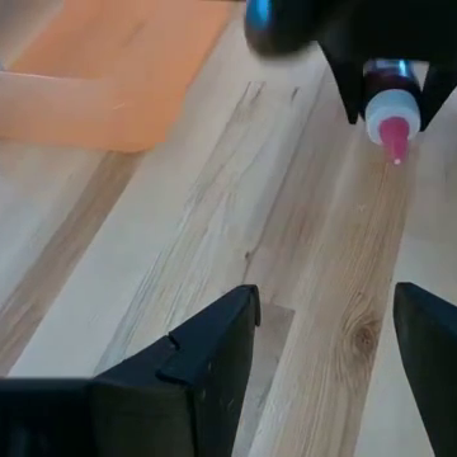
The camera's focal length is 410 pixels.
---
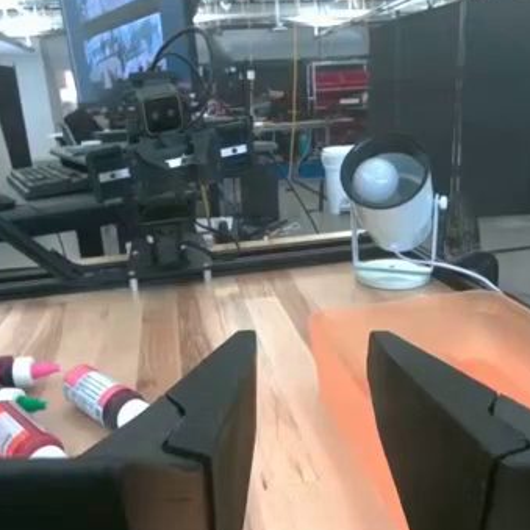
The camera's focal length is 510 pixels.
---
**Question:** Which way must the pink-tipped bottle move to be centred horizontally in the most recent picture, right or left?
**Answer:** right

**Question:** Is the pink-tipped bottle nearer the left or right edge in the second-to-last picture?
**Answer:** right

